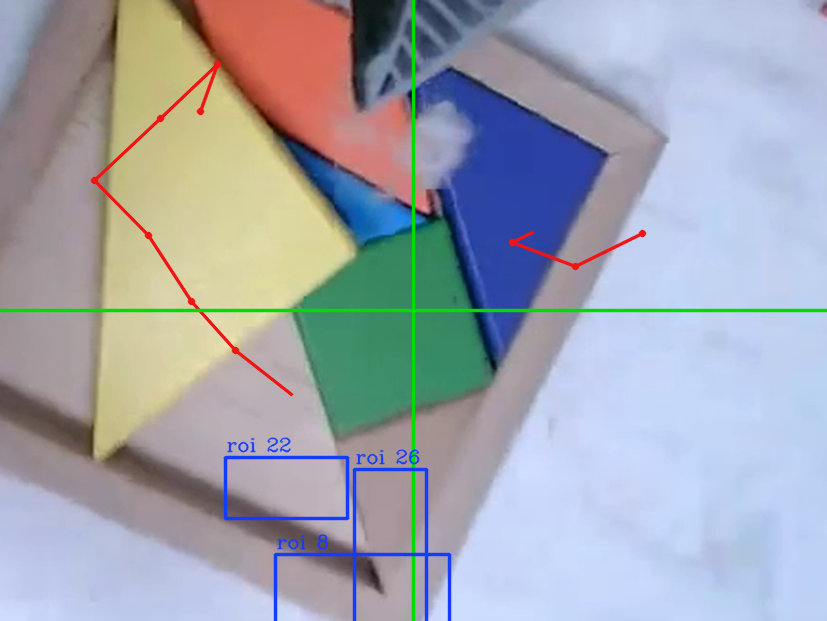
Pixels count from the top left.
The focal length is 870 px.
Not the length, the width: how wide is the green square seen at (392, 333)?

About 3.3 cm across.

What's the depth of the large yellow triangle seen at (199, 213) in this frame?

It's 16.0 cm away.

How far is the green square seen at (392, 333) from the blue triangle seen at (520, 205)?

Just about 3.5 cm.

